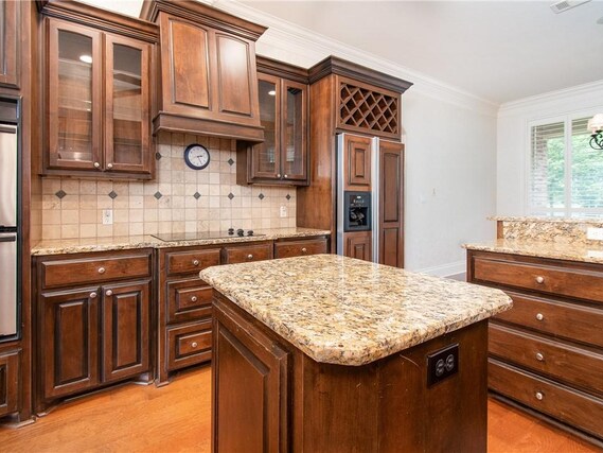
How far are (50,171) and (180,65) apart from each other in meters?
1.12

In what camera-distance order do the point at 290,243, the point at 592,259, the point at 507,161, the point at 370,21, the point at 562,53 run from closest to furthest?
the point at 592,259
the point at 290,243
the point at 370,21
the point at 562,53
the point at 507,161

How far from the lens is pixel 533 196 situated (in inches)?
218

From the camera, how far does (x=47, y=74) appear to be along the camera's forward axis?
1936 mm

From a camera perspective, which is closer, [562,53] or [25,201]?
[25,201]

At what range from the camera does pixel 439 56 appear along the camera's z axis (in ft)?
13.1

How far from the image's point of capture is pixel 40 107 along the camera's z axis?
6.30 ft

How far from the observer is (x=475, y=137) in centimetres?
545

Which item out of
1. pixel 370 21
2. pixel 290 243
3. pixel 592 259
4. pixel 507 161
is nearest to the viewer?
pixel 592 259

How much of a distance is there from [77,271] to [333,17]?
3.03 meters

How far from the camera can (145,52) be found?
2266 mm

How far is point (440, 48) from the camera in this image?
12.4 ft

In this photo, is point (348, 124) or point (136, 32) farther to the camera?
point (348, 124)

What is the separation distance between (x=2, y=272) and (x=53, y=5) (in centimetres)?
164

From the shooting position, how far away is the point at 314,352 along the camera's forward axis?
23.7 inches

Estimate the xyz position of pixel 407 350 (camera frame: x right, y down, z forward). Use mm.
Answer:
(243, 286, 757)

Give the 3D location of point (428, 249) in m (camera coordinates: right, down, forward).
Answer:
(1.82, 0.33, 4.73)

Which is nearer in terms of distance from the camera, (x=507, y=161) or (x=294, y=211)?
(x=294, y=211)

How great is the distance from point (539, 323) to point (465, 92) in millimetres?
4481

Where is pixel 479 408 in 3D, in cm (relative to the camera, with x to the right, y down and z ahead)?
(51, 52, 94)

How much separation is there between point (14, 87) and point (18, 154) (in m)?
0.34

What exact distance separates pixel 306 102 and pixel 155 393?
2.68 metres

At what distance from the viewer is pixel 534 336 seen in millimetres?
1825
